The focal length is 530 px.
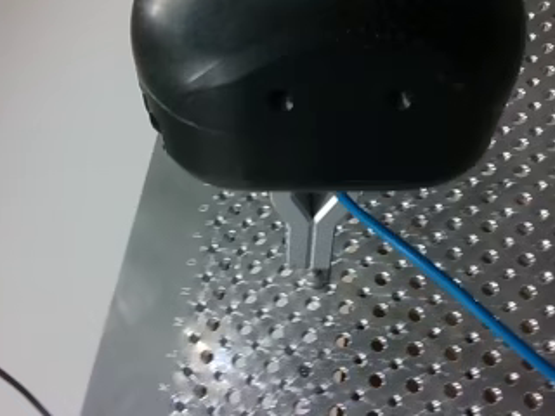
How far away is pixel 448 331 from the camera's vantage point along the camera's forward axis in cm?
29.9

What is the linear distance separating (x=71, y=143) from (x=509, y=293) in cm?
32.7

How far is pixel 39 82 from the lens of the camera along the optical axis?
447 millimetres

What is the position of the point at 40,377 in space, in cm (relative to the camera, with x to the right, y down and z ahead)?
(-15.0, 10.7, 32.9)

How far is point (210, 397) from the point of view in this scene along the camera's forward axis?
304 millimetres

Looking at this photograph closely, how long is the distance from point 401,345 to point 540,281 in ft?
0.29

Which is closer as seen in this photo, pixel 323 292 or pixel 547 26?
pixel 323 292

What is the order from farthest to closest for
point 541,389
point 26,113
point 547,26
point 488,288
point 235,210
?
point 26,113 → point 547,26 → point 235,210 → point 488,288 → point 541,389

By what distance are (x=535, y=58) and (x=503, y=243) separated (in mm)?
141

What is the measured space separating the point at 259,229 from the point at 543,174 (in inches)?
7.11

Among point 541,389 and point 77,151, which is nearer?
point 541,389

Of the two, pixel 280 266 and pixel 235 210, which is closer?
pixel 280 266

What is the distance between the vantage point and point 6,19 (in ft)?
1.60

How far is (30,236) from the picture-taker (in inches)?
14.83

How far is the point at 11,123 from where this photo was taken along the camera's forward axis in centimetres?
43.0

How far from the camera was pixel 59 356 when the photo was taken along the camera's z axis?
333mm

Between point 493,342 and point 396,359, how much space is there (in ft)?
0.17

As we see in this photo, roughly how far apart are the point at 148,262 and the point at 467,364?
205 millimetres

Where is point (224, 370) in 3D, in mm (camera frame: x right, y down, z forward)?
(-31, 96, 310)

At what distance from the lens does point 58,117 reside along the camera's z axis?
426 millimetres

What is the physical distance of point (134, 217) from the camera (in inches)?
14.49

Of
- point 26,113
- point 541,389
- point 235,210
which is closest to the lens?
point 541,389

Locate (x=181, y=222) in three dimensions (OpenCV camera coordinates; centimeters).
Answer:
(-6.6, 1.0, 35.9)
